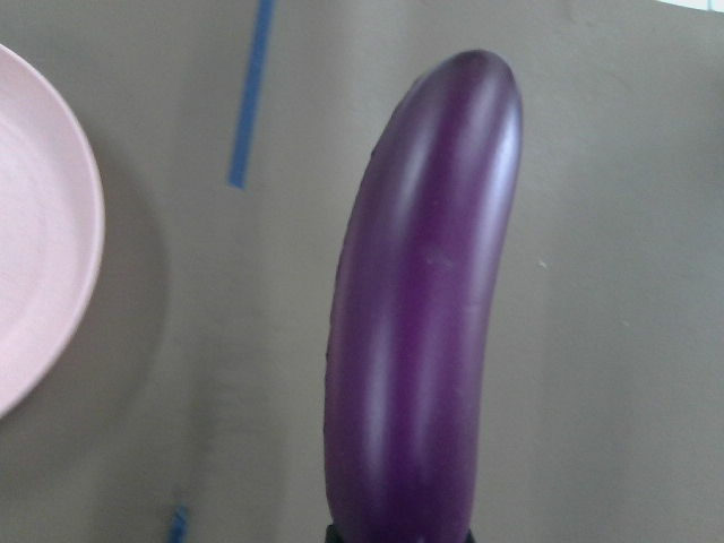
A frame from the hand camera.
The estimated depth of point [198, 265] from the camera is 29.0 centimeters.
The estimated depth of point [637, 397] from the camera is 30.9 centimeters.
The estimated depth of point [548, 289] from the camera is 31.5 centimeters.
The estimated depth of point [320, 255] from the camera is 30.0 centimeters.
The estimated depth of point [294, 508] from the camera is 27.0 centimeters.
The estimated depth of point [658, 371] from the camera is 31.4 centimeters.
